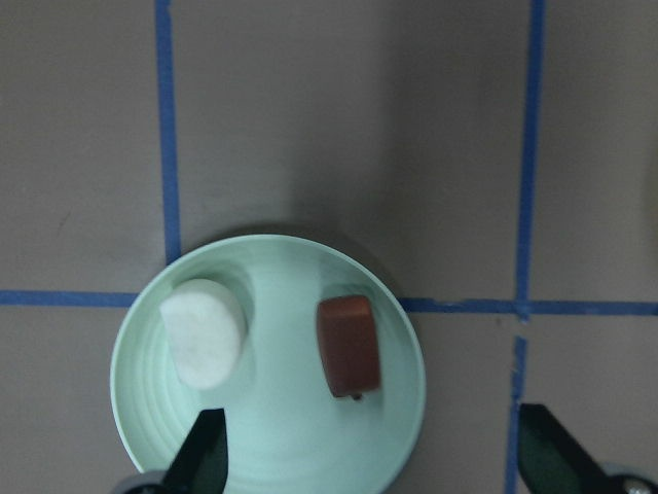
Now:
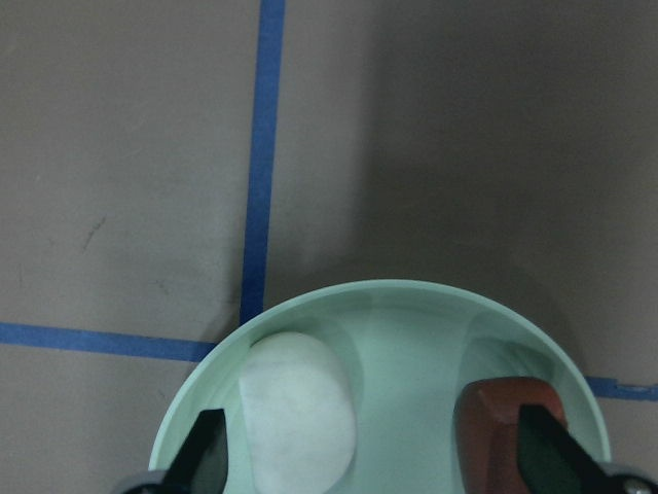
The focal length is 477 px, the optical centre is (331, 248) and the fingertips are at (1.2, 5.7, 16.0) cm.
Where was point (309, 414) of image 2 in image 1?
[207, 324]
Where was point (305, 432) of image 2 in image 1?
[206, 337]
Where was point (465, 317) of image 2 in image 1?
[314, 262]
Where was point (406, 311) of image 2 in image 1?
[276, 262]
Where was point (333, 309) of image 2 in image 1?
[226, 262]
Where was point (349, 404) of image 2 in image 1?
[232, 316]
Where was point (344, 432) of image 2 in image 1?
[231, 335]
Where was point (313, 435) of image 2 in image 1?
[210, 338]
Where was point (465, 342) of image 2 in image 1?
[319, 281]
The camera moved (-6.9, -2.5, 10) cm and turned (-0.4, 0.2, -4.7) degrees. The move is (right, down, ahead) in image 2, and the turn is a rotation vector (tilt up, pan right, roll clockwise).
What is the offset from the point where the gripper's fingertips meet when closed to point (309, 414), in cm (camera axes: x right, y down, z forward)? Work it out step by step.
In image 1: (207, 324)
Lens distortion: small
Without the rotation = (207, 324) rotated by (0.4, -0.2, 4.7) degrees = (200, 310)
Shift in x = 200 - 309 = -109 px
Pixels from centre = 200 - 331 = -131 px
Depth = (focal length × move right - pixels from centre × move ahead) / shift = (477 × (-6.9) - (-131) × 10) / (-109) = (-3291.3 - (-1310)) / (-109) = -1981.3 / (-109) = 18.2 cm
Right of the camera = (x - centre x) × depth / focal length = (309 - 331) × 18.2 / 477 = -0.8 cm
Down from the camera = (y - centre y) × depth / focal length = (414 - 248) × 18.2 / 477 = 6.3 cm
From the fingertips = (right, down, depth) - fingertips = (-0.8, 6.3, 18.2) - (1.2, 5.7, 16.0) = (-2.0, 0.6, 2.2) cm
Between the fingers? no
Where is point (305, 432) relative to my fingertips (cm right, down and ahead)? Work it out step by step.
In image 1: (206, 337)
Lens distortion: small
Without the rotation = (206, 337) rotated by (0.4, -0.2, 4.7) degrees = (198, 323)
Shift in y = 323 - 432 = -109 px
Pixels from centre = 323 - 248 = 75 px
Depth = (focal length × move down - pixels from centre × move ahead) / shift = (477 × (-2.5) - 75 × 10) / (-109) = (-1192.5 - 750) / (-109) = -1942.5 / (-109) = 17.8 cm
Right of the camera = (x - centre x) × depth / focal length = (305 - 331) × 17.8 / 477 = -1.0 cm
Down from the camera = (y - centre y) × depth / focal length = (432 - 248) × 17.8 / 477 = 6.9 cm
From the fingertips = (right, down, depth) - fingertips = (-1.0, 6.9, 17.8) - (1.2, 5.7, 16.0) = (-2.2, 1.2, 1.8) cm
Between the fingers? no
